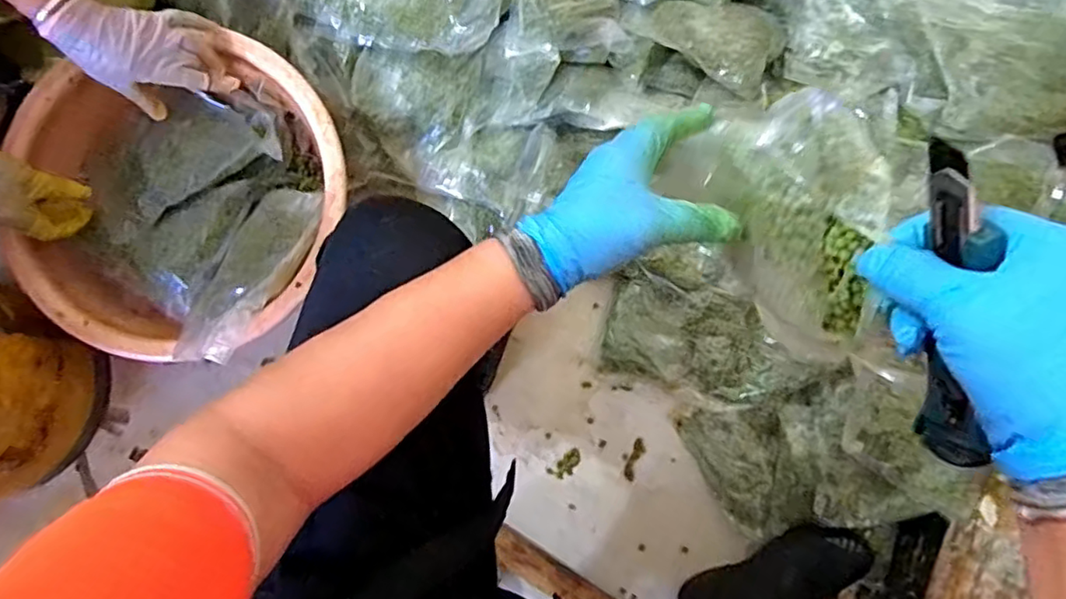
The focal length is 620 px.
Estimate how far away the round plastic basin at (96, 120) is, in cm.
71.6
